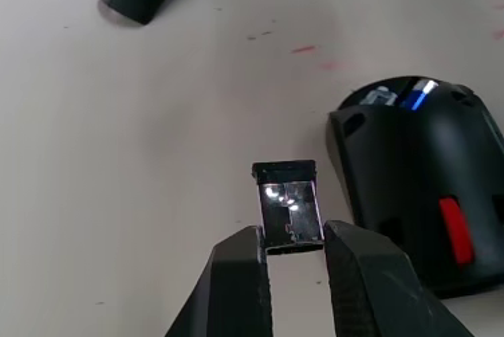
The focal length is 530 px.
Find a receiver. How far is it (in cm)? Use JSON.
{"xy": [290, 207], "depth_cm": 10.9}
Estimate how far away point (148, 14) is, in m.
0.318
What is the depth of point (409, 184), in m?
0.177
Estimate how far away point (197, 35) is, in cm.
29.8
